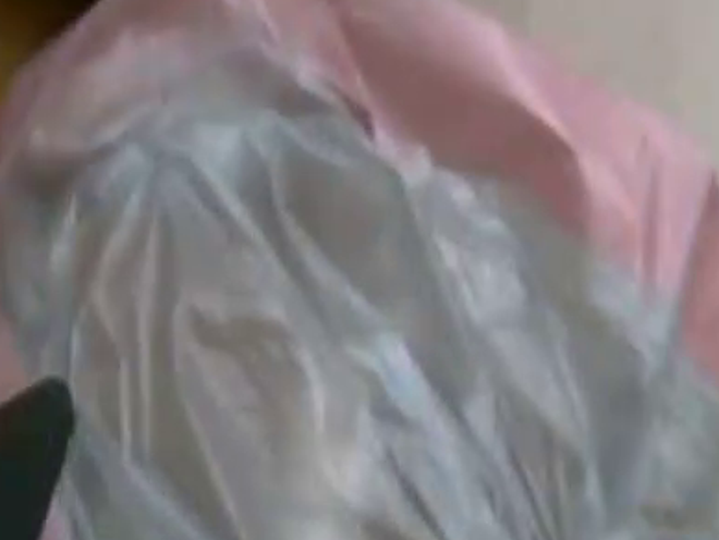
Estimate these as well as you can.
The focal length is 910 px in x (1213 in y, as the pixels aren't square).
**Question:** depth from camera for the surface at <420, 208>
**Answer:** about 17.1 cm

**Question:** Distance of the surface at <461, 198> from the lens?
**Answer:** about 17.5 cm

**Question:** Can you tell how far the surface at <390, 89> is from the camera?
**Answer:** about 17.1 cm

**Question:** So how far away from us is the surface at <196, 26> in this picture?
**Answer:** about 16.0 cm

**Question:** need distance the surface at <341, 76> to the surface at <461, 198>
**Answer:** about 2.9 cm

